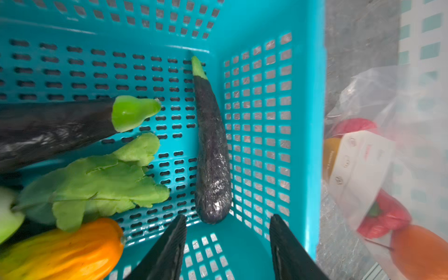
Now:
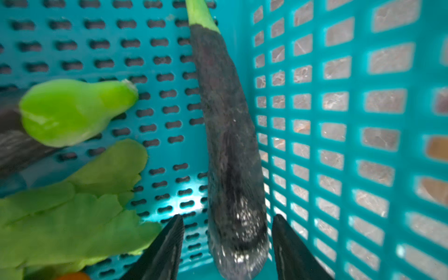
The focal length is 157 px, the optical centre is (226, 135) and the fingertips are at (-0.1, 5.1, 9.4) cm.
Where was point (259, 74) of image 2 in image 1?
[227, 102]
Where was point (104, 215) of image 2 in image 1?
[135, 176]
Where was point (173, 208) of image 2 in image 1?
[170, 182]
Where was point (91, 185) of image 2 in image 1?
[125, 159]
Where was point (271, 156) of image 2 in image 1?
[233, 145]
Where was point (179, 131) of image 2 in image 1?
[180, 131]
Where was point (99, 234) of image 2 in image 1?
[133, 186]
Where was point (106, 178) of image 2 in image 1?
[134, 156]
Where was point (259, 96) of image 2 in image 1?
[227, 113]
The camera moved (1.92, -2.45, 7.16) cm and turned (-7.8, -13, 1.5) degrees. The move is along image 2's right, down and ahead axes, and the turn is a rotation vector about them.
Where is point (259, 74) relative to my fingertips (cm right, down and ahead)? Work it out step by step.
Same point in image 1: (227, 102)
Lens distortion: small
Corrected for the turn = (227, 102) rotated by (7.8, 13, -1.5) degrees = (263, 77)
Shift in x = 263 - 259 = 4 px, too small to triangulate
Depth by eye ≈ 9.1 cm
Right of the camera ≈ 1.9 cm
Down from the camera ≈ -3.3 cm
From the fingertips = (right, down, depth) - fingertips = (1.9, -3.3, 9.1) - (-0.1, 5.1, 9.4) = (2.0, -8.4, -0.3) cm
Would the fingertips close on that exact spot? no
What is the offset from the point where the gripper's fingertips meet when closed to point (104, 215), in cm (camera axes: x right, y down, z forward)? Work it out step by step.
Same point in image 1: (135, 176)
Lens distortion: small
Corrected for the turn = (135, 176) rotated by (7.8, 13, -1.5) degrees = (180, 153)
Shift in x = 180 - 104 = 76 px
Pixels from centre = 180 - 226 = -46 px
Depth = (focal length · move right - pixels from centre · move ahead) / shift = (157 · 1.92 - (-46) · 7.16) / 76 = (301.44 - (-329.36)) / 76 = 630.8 / 76 = 8.3 cm
Right of the camera ≈ -6.5 cm
Down from the camera ≈ 4.0 cm
From the fingertips = (right, down, depth) - fingertips = (-6.5, 4.0, 8.3) - (-0.1, 5.1, 9.4) = (-6.4, -1.1, -1.1) cm
Would the fingertips close on that exact spot? no
